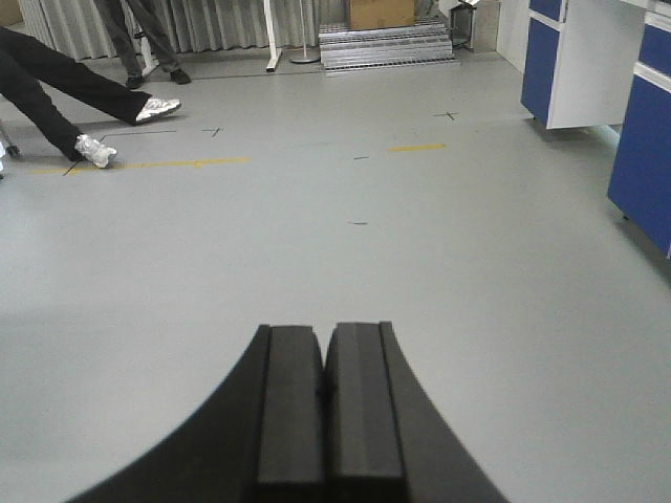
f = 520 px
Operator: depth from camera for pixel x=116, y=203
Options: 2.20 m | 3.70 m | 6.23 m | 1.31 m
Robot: 2.20 m
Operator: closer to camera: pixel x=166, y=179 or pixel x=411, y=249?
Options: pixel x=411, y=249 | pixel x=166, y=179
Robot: pixel x=411, y=249
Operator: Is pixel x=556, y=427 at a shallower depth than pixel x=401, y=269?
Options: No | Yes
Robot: Yes
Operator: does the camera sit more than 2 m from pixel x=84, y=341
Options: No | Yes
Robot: No
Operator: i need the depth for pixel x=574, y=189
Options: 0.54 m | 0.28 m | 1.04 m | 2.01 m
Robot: 2.01 m
